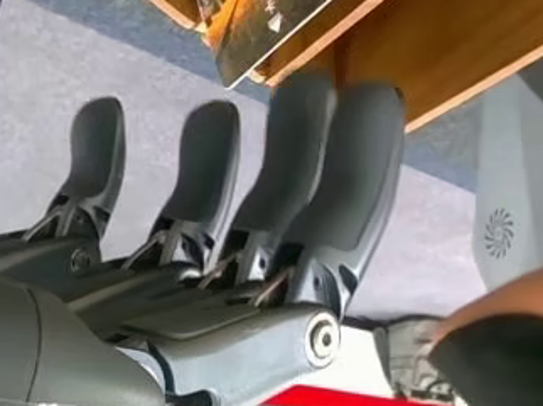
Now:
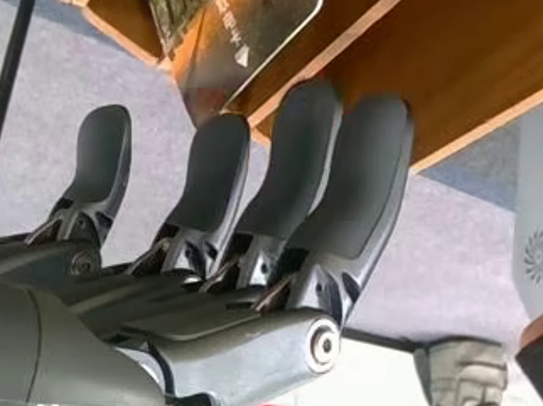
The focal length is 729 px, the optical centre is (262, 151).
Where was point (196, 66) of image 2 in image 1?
[230, 31]
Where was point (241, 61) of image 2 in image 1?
[274, 27]
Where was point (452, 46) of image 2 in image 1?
[456, 15]
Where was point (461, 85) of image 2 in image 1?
[464, 48]
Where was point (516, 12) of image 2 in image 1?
out of view
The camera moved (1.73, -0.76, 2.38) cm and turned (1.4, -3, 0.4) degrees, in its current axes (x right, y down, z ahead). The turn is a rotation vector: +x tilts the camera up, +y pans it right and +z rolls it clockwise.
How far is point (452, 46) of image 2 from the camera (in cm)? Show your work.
Same point in image 1: (456, 15)
Lens distortion: small
Without the rotation = (456, 15) rotated by (-1.4, 3, -0.4) degrees = (496, 30)
Parallax in x = 496 - 452 = 44 px
Pixels from centre = 496 - 262 = 234 px
Depth = (focal length * move right - pixels from centre * move ahead) / parallax = (729 * 1.73 - 234 * 2.38) / 44 = (1261.17 - 556.92) / 44 = 704.25 / 44 = 16.0 cm
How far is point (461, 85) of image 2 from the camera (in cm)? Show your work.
Same point in image 1: (464, 48)
Lens distortion: small
Without the rotation = (464, 48) rotated by (-1.4, 3, -0.4) degrees = (504, 63)
Parallax in x = 504 - 461 = 43 px
Pixels from centre = 504 - 262 = 242 px
Depth = (focal length * move right - pixels from centre * move ahead) / parallax = (729 * 1.73 - 242 * 2.38) / 43 = (1261.17 - 575.96) / 43 = 685.21 / 43 = 15.9 cm
